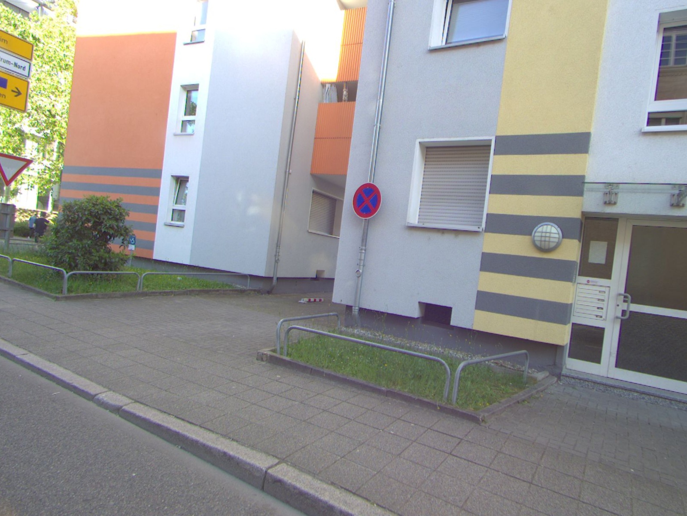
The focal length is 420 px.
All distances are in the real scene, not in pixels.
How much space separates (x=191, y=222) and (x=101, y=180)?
4.65 m

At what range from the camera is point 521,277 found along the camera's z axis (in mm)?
5849

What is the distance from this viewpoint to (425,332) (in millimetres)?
6762

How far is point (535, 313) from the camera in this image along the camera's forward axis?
18.7ft

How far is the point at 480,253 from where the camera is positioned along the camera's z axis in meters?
6.20

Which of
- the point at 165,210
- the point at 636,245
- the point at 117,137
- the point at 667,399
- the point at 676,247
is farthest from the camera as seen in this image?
the point at 117,137

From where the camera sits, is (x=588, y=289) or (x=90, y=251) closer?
(x=588, y=289)

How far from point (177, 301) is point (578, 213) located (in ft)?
26.2

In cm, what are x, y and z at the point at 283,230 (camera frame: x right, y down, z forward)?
(-172, -76, 1255)

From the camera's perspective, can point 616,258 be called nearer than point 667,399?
No

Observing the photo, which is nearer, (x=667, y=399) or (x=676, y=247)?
(x=667, y=399)

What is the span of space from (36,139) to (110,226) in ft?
119

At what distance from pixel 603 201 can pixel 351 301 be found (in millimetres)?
4122

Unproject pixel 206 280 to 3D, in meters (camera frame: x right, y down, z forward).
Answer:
(-3.63, 0.58, 11.53)

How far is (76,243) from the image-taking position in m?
9.42

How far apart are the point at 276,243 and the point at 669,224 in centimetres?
929

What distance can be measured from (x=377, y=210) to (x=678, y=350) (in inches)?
179

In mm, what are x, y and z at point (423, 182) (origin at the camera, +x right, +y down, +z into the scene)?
(1351, -1208, 7076)

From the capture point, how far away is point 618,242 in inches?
219

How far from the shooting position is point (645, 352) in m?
5.35

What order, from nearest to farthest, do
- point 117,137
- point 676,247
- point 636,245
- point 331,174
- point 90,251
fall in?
point 636,245
point 676,247
point 90,251
point 331,174
point 117,137

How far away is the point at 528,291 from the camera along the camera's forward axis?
228 inches

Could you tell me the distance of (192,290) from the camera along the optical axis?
34.1ft
